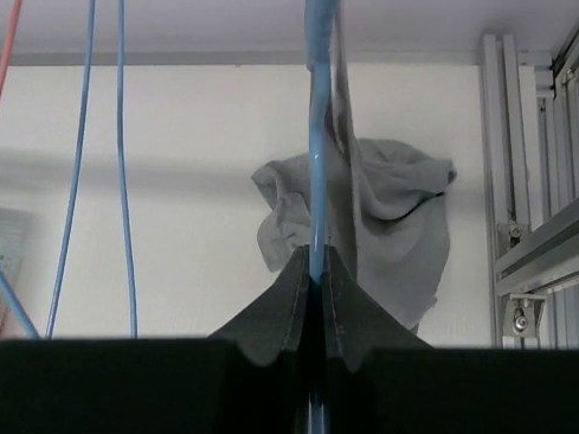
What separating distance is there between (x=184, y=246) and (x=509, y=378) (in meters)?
0.590

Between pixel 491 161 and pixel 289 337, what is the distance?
512mm

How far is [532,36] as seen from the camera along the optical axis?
22.14 inches

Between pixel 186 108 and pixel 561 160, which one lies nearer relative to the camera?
pixel 561 160

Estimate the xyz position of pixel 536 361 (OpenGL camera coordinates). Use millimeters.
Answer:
(18, -10, -32)

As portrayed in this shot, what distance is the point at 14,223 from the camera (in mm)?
662

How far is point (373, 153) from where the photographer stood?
56.8 centimetres

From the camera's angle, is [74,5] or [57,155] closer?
[74,5]

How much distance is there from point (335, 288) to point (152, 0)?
0.610 m

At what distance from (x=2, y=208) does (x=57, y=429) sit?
751mm

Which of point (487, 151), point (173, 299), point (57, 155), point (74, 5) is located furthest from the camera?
point (57, 155)

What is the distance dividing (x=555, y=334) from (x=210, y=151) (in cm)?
47.6

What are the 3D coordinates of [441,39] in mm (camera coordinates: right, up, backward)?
(201, 235, -593)

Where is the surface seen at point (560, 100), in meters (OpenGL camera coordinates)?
(0.359, 0.154, -0.581)

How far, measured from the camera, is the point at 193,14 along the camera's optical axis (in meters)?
0.620

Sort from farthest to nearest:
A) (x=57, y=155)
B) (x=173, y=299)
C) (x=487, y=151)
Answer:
(x=57, y=155)
(x=173, y=299)
(x=487, y=151)

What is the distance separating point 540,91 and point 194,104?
47.2 cm

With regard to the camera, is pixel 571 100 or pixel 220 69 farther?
pixel 220 69

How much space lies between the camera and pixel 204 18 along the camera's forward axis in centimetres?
62.2

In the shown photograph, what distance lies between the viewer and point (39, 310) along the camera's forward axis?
0.618 meters

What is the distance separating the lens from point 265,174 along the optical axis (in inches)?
23.68

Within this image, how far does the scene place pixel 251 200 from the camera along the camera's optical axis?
1.972ft

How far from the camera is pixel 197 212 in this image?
61.2cm
